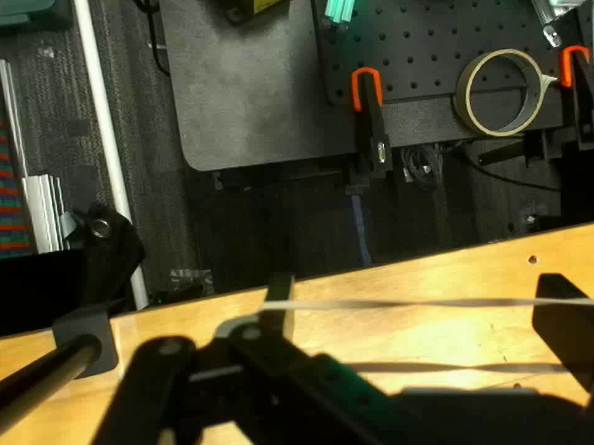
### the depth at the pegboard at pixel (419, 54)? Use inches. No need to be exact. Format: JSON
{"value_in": 19}

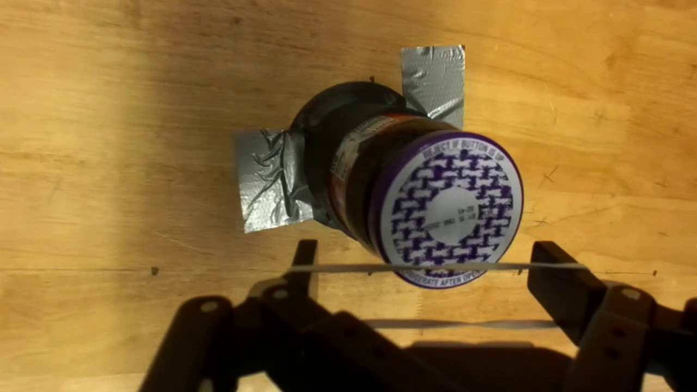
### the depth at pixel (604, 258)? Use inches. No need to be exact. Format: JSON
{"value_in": 14}

